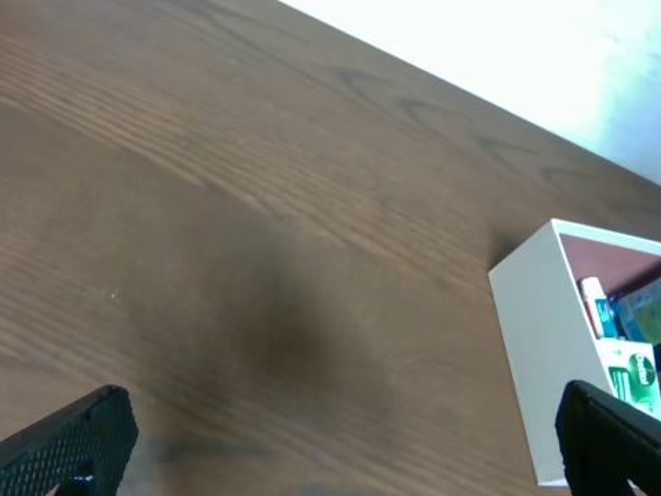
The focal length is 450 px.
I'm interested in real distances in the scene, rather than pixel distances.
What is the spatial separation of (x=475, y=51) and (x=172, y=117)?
15.61 inches

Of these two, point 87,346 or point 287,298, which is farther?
point 287,298

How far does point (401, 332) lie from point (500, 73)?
1.348 feet

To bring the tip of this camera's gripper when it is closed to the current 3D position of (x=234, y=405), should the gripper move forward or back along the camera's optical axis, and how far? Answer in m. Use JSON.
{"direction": "forward", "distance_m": 0.204}

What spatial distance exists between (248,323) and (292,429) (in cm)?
8.2

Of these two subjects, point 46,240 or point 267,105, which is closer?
point 46,240

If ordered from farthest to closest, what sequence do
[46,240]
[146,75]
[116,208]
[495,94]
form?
[495,94]
[146,75]
[116,208]
[46,240]

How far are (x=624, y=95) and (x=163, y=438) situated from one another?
647 millimetres

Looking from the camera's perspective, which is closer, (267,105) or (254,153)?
(254,153)

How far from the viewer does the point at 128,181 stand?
1.213 feet

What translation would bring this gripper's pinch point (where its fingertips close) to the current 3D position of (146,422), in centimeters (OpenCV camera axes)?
(-11.4, 7.4, 18.2)

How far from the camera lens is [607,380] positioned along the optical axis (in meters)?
0.288

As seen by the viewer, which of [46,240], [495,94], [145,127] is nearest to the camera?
[46,240]

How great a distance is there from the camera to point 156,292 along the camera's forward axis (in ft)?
1.068

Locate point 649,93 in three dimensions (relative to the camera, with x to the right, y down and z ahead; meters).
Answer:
(0.405, -0.197, 0.558)

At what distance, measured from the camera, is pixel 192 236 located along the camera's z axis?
360 mm

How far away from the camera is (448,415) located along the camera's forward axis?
34.4 centimetres

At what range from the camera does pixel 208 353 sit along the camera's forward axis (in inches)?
12.34

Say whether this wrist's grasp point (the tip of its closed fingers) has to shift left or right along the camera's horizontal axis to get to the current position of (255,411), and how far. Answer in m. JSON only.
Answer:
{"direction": "left", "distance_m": 0.051}

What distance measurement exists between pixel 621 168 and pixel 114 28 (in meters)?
0.686

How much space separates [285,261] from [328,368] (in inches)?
3.77

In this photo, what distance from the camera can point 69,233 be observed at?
0.329 metres

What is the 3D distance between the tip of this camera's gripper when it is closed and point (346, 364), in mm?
252

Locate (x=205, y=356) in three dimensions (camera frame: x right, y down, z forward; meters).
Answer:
(-0.087, 0.075, 0.311)

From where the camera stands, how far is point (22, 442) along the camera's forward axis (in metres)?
0.068

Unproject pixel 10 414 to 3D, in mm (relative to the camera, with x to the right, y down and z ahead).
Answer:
(-185, 96, 258)

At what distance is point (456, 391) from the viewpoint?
14.10 inches
